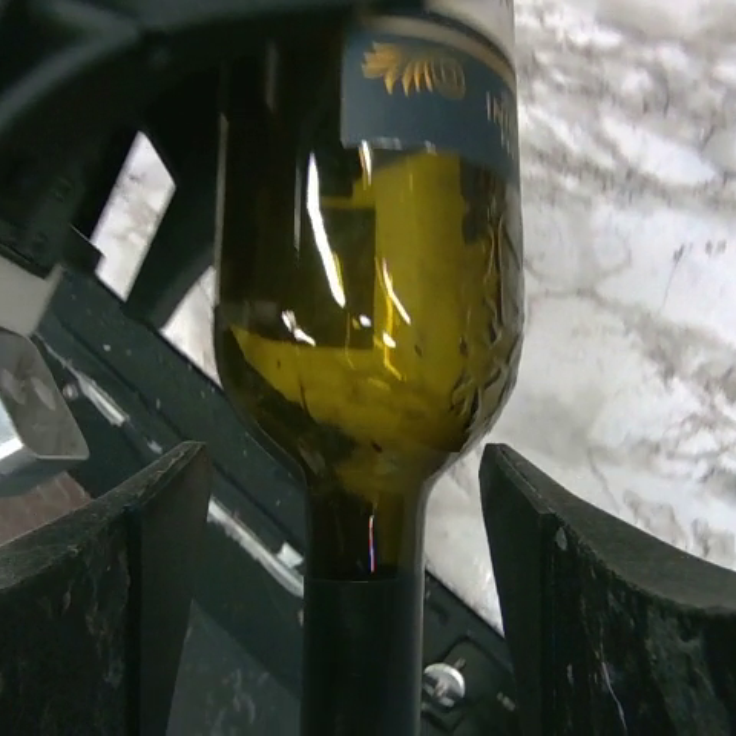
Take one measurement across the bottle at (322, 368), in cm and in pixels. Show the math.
Real size ~ 6.5 cm
Endpoints: (218, 368), (515, 368)
Apparent size = 515 - 218 = 297 px
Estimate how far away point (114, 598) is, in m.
0.093
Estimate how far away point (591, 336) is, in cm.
40.8
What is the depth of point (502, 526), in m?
0.126
